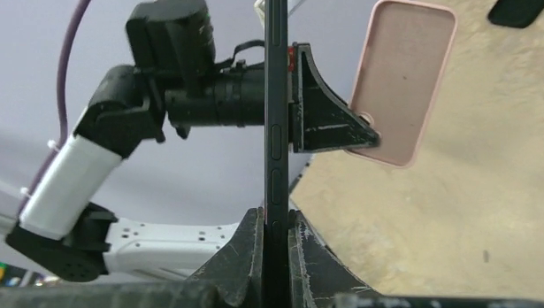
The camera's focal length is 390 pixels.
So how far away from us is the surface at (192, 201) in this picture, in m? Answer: Approximately 0.842 m.
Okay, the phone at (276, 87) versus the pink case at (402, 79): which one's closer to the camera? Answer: It's the phone.
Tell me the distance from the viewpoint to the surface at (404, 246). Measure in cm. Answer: The surface at (404, 246) sits about 51.4 cm away.
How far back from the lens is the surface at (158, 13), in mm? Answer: 324 mm.
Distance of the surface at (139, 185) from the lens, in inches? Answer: Depth: 31.5 in.
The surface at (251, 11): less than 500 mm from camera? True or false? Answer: false
